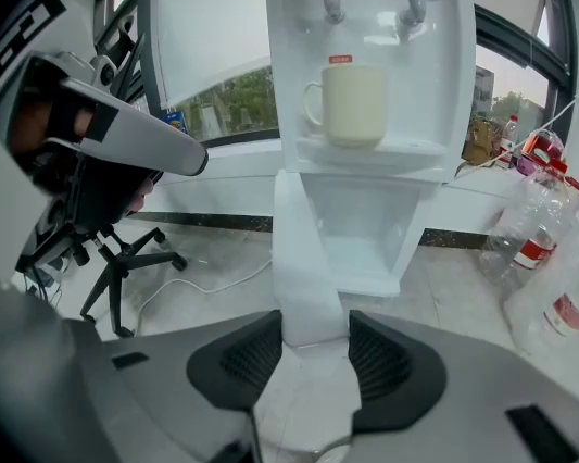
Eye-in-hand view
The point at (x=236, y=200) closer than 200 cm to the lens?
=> yes
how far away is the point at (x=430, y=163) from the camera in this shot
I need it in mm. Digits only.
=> 182
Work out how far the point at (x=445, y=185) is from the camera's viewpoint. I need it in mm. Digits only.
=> 404
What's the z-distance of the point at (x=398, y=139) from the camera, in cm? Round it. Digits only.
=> 19
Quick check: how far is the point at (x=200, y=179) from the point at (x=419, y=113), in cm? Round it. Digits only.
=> 85
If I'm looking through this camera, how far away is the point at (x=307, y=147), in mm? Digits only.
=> 237
